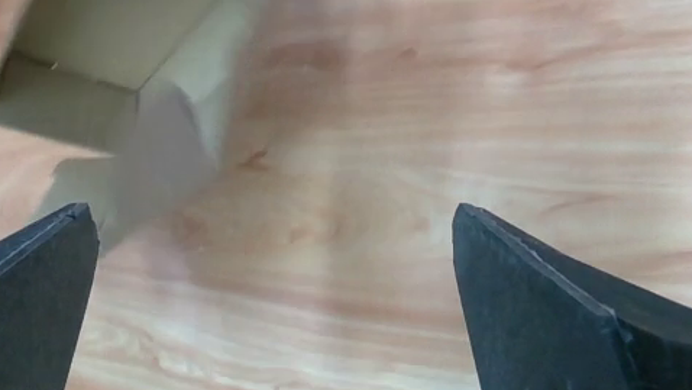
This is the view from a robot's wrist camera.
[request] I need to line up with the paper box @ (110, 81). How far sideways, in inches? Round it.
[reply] 4 in left.
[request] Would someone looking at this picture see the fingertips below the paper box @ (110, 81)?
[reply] Yes.
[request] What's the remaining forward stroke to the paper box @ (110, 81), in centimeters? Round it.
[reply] 21 cm.
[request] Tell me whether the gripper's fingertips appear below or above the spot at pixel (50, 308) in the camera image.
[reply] Above.
